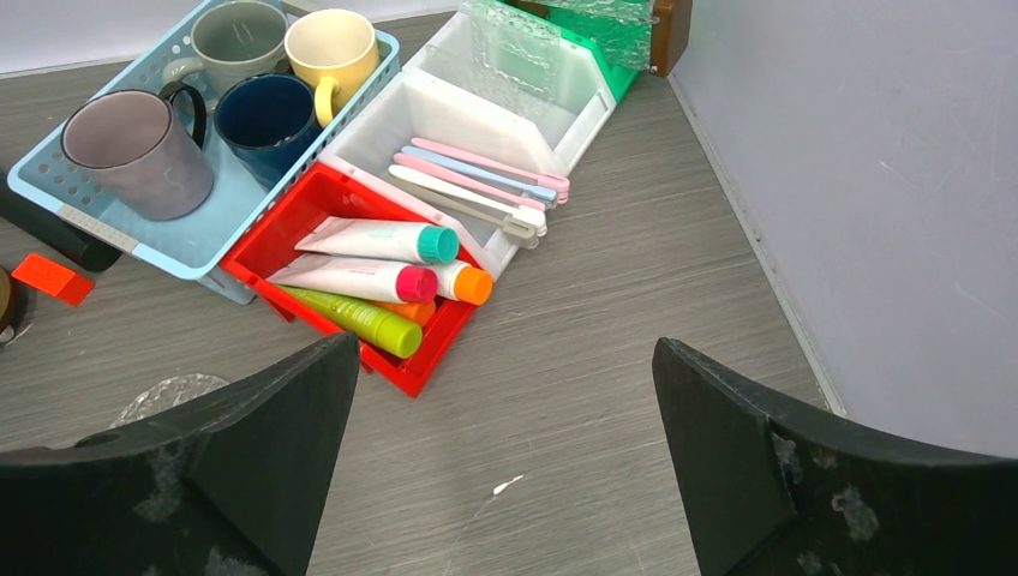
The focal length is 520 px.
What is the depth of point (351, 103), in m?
0.462
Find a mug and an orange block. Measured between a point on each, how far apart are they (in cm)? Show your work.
Mug: at (125, 138), depth ≈ 46.7 cm
Orange block: at (40, 273), depth ≈ 45.1 cm
Difference across the image ≈ 13.8 cm
Depth difference = 46.7 − 45.1 = 1.6 cm
Distance = √(difference across the image² + depth difference²) = √(13.8² + 1.6²) = 13.9 cm
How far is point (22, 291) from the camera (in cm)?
47.0
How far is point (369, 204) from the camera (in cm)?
43.5
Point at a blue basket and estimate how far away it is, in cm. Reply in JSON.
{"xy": [181, 245], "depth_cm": 48.9}
